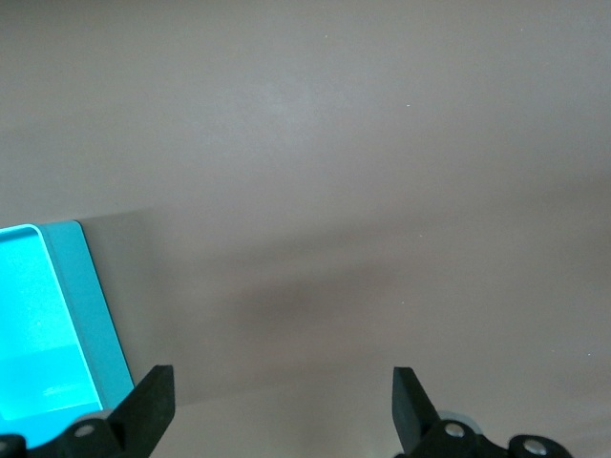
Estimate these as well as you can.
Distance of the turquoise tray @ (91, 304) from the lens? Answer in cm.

53.2 centimeters

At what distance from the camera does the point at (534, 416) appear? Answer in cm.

64.9 centimeters

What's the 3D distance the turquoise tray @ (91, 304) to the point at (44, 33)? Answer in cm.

37.4 centimeters

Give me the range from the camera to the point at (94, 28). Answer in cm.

48.9 centimeters

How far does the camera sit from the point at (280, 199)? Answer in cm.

54.9 centimeters

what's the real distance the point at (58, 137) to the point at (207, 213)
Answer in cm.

23.1 centimeters

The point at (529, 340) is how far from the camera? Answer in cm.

61.6 centimeters

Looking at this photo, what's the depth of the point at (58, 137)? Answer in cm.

51.8 centimeters

